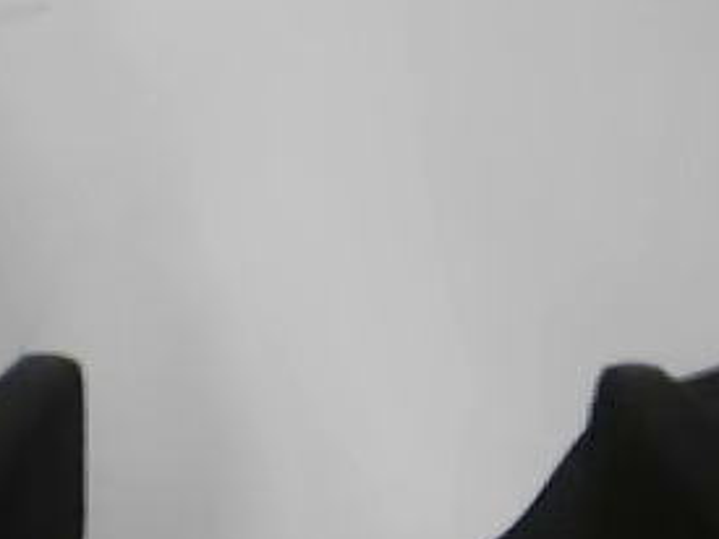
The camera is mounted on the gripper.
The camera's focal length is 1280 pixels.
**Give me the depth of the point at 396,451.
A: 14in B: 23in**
A

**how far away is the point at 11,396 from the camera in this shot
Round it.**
4in

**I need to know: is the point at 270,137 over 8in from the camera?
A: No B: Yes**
B

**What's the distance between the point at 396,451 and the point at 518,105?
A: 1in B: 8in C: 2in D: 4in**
D

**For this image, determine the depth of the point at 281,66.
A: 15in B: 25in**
A

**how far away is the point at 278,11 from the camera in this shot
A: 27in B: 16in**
B

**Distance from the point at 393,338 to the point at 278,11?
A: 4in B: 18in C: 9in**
A

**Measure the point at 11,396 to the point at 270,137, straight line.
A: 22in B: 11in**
B

